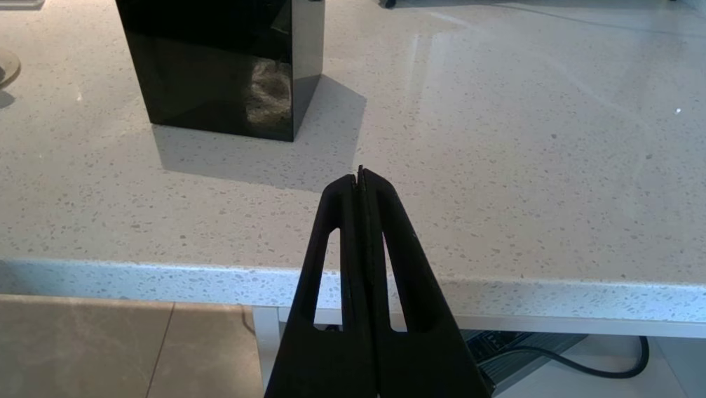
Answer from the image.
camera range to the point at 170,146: 0.361 m
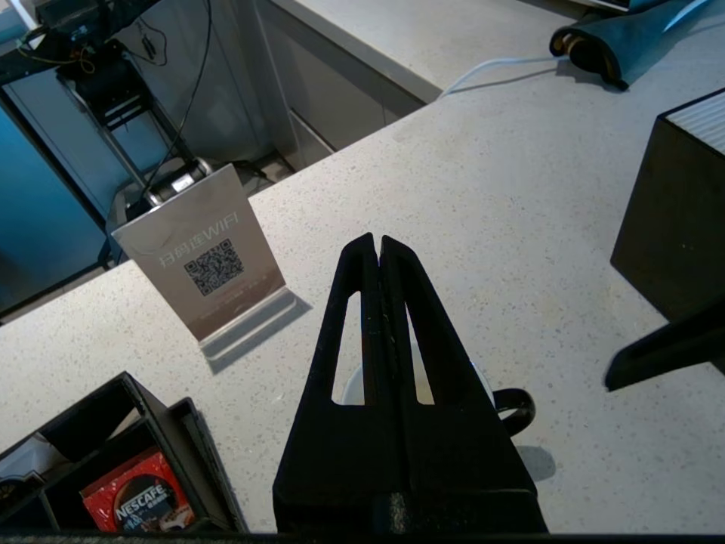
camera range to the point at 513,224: 0.491 m
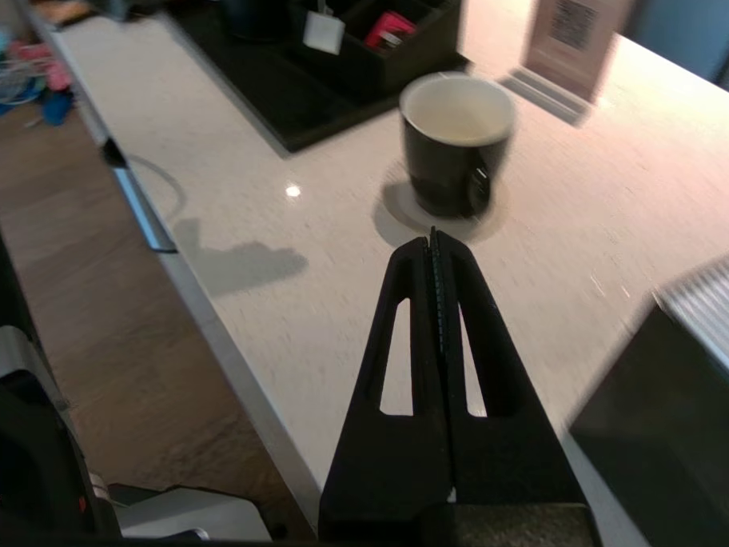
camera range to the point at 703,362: 0.209 m
